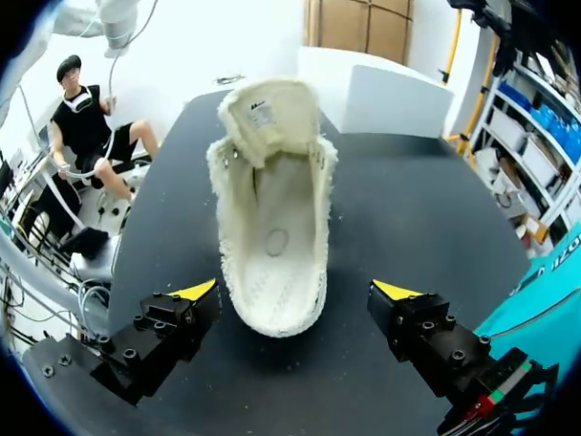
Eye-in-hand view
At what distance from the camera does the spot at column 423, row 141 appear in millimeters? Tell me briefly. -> 365 millimeters, roughly.
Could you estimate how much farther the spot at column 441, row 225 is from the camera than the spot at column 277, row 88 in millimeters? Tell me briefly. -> The spot at column 441, row 225 sits 71 millimeters further back.
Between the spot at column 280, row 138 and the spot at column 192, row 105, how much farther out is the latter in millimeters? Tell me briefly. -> 293 millimeters farther.
